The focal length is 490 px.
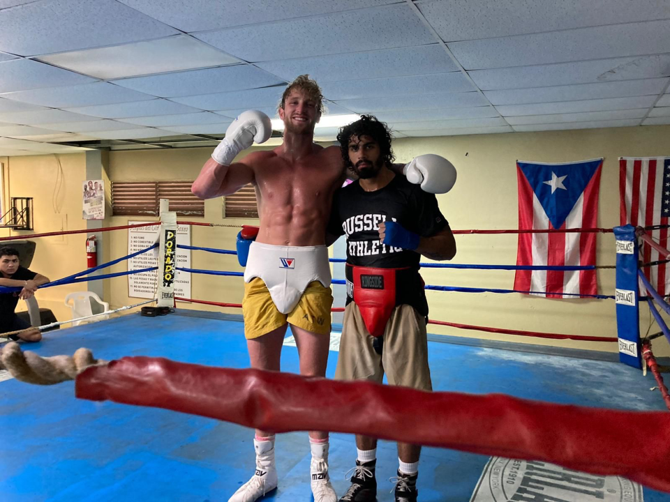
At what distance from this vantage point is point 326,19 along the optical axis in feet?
6.73

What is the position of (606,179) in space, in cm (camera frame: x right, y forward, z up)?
(235, 424, 62)

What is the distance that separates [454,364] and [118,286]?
205 inches

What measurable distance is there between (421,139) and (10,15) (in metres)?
3.61

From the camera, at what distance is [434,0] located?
184 cm

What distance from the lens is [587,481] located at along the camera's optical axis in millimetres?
1702

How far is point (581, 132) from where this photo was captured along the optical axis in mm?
4305

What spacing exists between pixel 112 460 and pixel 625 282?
249cm

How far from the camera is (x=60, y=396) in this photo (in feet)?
8.26

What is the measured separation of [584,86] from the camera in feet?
9.64

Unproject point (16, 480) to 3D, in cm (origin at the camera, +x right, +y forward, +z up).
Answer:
(-113, 174, -82)

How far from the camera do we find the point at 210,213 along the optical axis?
6.02 m

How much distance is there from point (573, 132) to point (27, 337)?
4.63m

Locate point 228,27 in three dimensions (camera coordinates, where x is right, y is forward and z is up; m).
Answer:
(-0.47, 2.18, 0.99)

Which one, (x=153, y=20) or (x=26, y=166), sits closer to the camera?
(x=153, y=20)

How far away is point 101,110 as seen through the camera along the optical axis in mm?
3998

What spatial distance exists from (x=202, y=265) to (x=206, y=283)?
22 centimetres

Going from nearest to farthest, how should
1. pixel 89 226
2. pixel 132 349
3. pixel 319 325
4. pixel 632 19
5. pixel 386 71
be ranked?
pixel 319 325 → pixel 632 19 → pixel 386 71 → pixel 132 349 → pixel 89 226

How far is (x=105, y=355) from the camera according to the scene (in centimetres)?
312

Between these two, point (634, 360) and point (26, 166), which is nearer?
point (634, 360)

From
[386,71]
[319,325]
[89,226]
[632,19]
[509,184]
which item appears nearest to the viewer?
[319,325]

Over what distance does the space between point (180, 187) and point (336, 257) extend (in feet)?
7.52
